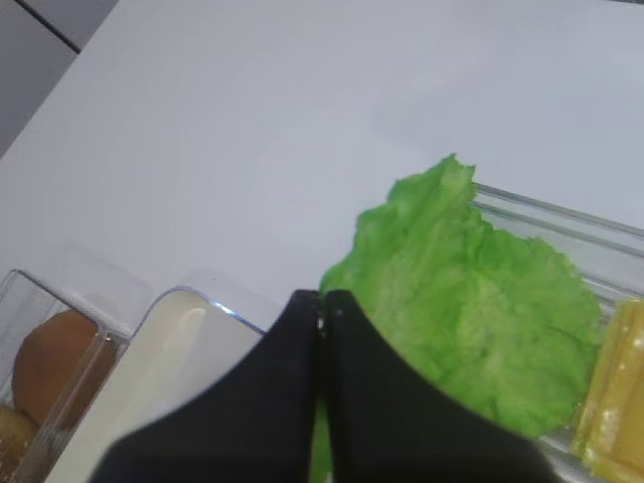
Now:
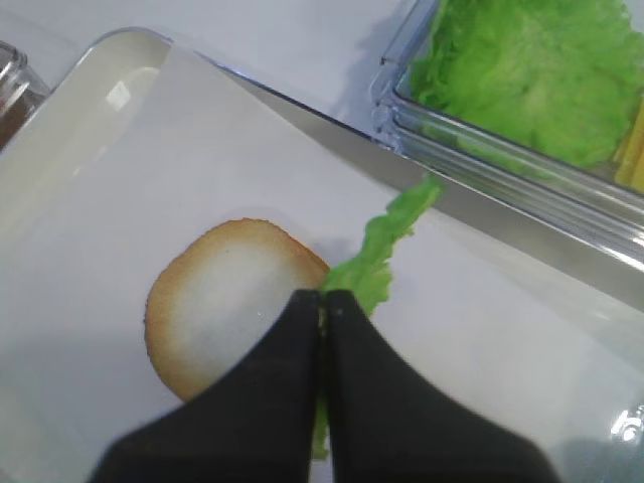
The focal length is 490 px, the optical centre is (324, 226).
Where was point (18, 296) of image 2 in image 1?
out of view
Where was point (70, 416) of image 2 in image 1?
out of view
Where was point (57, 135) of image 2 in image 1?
[136, 372]
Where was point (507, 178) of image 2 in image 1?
hidden
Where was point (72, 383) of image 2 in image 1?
out of view
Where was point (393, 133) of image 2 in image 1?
hidden
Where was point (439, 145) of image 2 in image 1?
hidden
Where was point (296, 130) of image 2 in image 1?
hidden
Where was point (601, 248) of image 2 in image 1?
out of view
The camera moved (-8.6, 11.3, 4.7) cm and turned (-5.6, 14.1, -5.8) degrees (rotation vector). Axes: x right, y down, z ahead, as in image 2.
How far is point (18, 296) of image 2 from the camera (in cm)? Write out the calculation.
Match in image 1: out of view, so can't triangulate
Estimated depth ~ 27.9 cm
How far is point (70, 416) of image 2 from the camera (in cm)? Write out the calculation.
Match in image 1: out of view, so can't triangulate
Estimated depth ~ 25.2 cm
